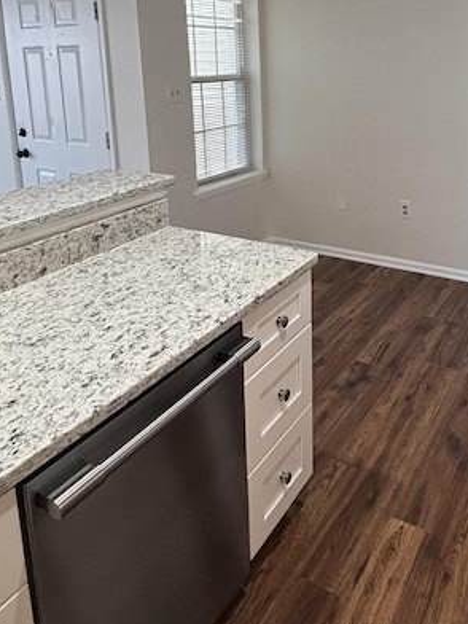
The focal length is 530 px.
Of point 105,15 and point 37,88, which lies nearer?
point 105,15

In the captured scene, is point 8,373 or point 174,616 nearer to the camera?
point 8,373

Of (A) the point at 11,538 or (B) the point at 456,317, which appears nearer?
(A) the point at 11,538

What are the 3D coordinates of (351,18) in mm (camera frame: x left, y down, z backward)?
(-818, -2066, -3264)

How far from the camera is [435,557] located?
1.84 meters

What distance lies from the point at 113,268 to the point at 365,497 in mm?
1206

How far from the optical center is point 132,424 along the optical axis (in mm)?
1150

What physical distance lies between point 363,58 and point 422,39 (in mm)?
445

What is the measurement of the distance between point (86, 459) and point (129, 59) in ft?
8.23

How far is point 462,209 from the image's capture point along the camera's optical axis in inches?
133

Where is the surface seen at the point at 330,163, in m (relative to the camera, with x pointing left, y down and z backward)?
(-0.75, -1.16, -3.87)

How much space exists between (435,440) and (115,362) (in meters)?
1.58

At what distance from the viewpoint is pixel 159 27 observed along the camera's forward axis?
2861 millimetres

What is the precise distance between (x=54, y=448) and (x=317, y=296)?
2681 millimetres

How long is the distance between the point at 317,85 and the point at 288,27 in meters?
0.50

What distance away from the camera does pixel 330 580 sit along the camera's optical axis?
5.98ft

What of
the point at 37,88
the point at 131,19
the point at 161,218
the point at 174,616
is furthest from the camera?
the point at 37,88

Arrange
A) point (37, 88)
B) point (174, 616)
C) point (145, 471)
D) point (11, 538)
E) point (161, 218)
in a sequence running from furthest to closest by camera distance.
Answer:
point (37, 88)
point (161, 218)
point (174, 616)
point (145, 471)
point (11, 538)

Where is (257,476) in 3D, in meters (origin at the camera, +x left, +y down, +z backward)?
(-0.08, 0.43, -1.69)

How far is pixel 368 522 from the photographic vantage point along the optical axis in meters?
1.98

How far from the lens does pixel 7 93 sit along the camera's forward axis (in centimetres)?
368

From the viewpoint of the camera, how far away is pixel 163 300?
4.70 ft

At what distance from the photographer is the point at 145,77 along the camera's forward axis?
9.49 ft
